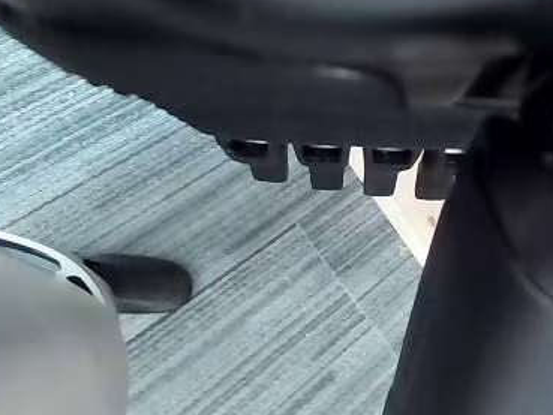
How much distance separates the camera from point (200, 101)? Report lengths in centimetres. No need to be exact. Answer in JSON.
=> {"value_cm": 7}
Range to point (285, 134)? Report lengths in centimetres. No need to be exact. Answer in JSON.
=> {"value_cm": 8}
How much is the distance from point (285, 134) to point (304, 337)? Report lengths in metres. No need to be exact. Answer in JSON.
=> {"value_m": 0.54}
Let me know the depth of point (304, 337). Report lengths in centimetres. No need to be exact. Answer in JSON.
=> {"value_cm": 59}
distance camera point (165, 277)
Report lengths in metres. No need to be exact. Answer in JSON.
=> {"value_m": 0.56}
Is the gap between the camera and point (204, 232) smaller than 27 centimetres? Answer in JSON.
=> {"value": false}
